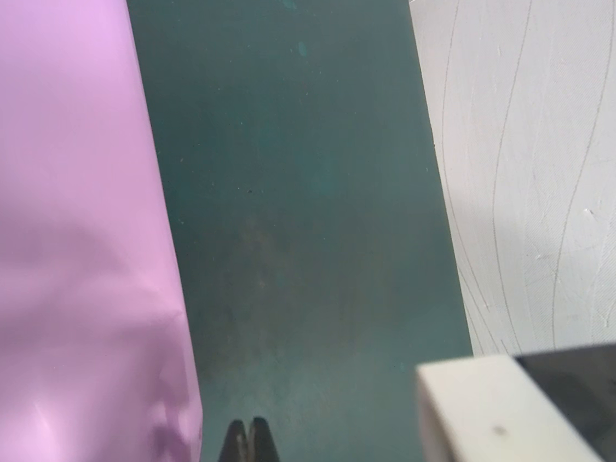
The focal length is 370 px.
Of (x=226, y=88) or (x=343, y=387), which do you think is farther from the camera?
(x=343, y=387)

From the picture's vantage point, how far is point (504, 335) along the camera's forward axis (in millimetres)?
621

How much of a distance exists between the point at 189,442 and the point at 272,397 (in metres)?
0.117

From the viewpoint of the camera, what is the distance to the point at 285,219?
1.041 feet

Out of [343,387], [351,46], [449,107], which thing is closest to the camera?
[343,387]

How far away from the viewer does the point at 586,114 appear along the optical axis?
0.545 m

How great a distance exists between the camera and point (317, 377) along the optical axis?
32.0 centimetres

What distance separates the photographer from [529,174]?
23.03 inches

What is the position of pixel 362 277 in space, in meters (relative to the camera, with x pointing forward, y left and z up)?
(0.397, -0.052, -0.046)

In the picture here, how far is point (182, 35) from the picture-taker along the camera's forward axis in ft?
0.851

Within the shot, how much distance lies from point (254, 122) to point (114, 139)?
0.187 metres

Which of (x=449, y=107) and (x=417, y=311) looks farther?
(x=449, y=107)

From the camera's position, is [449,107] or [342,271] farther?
[449,107]

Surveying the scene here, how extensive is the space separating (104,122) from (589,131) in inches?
23.78

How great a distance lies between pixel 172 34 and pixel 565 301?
589 millimetres

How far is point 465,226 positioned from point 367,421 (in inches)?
14.87

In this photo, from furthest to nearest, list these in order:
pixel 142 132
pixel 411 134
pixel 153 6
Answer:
pixel 411 134 → pixel 153 6 → pixel 142 132

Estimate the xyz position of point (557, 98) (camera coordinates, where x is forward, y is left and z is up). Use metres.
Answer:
(0.560, -0.324, 0.165)

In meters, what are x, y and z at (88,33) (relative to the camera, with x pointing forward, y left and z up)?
(0.122, 0.079, 0.066)

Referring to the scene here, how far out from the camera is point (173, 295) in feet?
0.497

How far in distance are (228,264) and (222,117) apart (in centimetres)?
10.6

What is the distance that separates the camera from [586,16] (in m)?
0.537

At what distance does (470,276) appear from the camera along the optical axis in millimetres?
643
